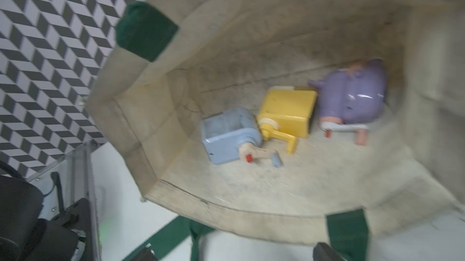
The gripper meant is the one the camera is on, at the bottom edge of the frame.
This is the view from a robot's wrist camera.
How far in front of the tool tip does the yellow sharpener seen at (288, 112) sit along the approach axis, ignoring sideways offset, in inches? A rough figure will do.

The forward offset of the yellow sharpener seen at (288, 112) from the gripper's fingertips along the tool axis is 7 inches.

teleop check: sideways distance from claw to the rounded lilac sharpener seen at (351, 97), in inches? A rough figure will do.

The sideways correction needed to align the end effector with the rounded lilac sharpener seen at (351, 97) is 6 inches to the right.

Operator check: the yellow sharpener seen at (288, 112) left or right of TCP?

The yellow sharpener seen at (288, 112) is positioned to the gripper's right.

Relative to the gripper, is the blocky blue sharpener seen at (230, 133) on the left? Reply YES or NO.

NO

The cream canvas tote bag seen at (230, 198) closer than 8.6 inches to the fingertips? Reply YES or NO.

YES

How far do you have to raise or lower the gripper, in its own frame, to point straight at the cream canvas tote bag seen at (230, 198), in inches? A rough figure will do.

The up/down offset of the cream canvas tote bag seen at (230, 198) from the tool axis, in the end effector's frame, is 3 inches down.

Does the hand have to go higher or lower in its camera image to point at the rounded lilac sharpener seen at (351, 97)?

Per the wrist feed, pointing the jaws at the rounded lilac sharpener seen at (351, 97) needs a move up.

